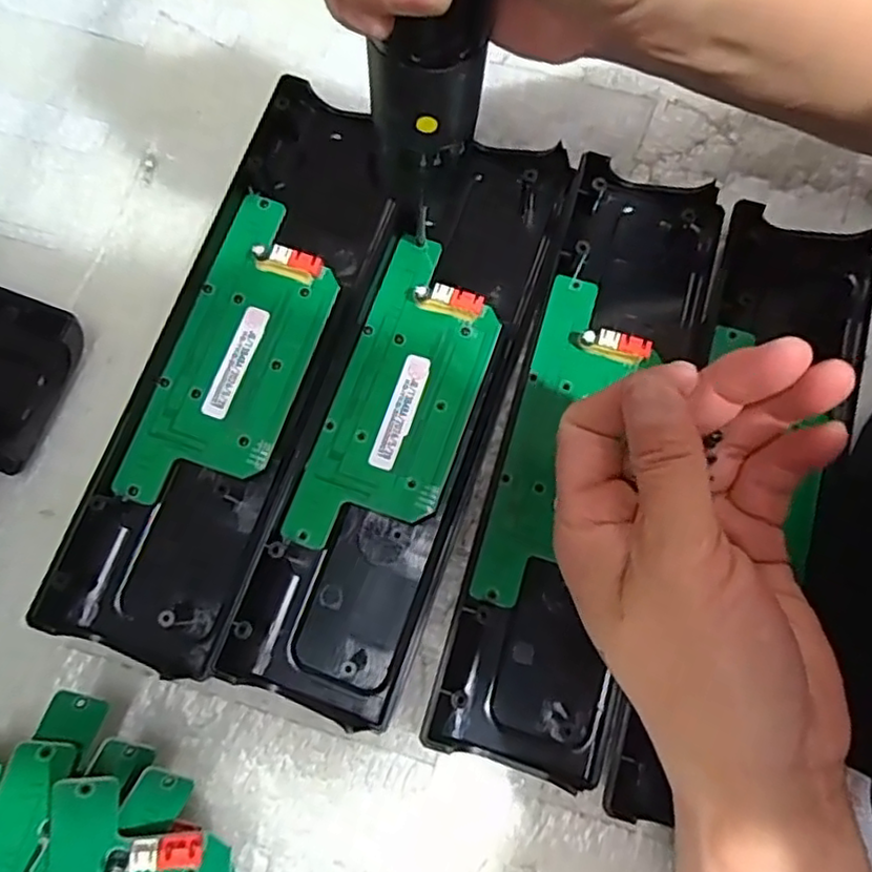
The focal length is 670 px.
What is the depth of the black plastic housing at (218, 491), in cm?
27.5
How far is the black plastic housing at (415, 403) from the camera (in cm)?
27.7
